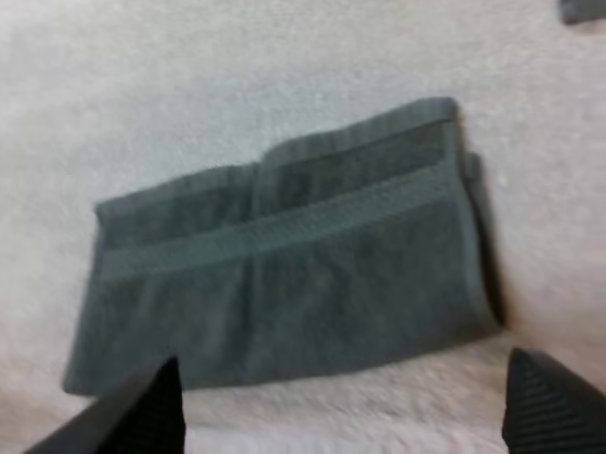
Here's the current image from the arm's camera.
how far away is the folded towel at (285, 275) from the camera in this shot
37.1 centimetres
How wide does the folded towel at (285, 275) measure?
15.3 centimetres
